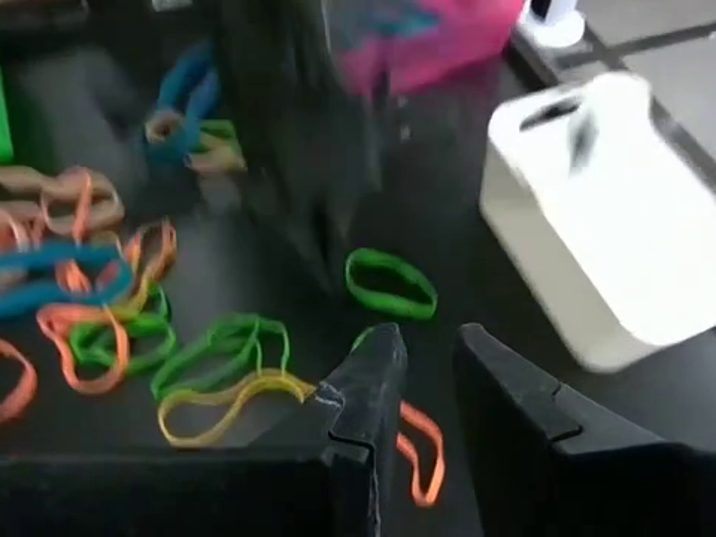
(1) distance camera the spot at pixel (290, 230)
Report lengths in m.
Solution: It's 0.273 m away.
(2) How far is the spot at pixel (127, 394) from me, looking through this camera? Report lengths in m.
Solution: Looks like 0.325 m.
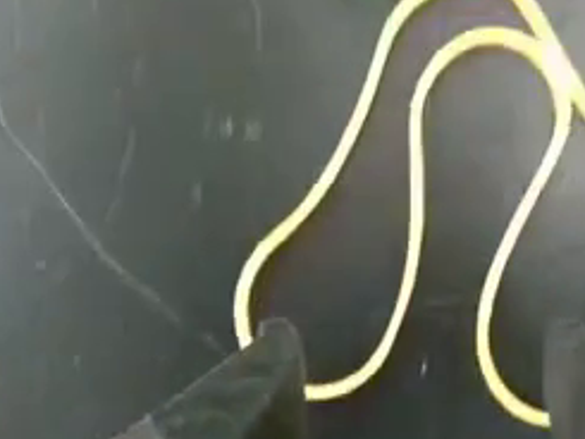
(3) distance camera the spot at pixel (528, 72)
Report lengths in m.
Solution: It's 0.131 m away.
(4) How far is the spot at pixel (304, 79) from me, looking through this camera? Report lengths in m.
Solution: Looks like 0.139 m.
